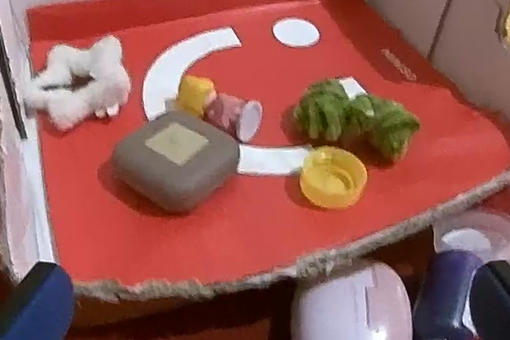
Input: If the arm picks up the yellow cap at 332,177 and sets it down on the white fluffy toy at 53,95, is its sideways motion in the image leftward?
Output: yes
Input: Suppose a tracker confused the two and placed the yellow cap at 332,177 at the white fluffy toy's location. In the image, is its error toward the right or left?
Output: left
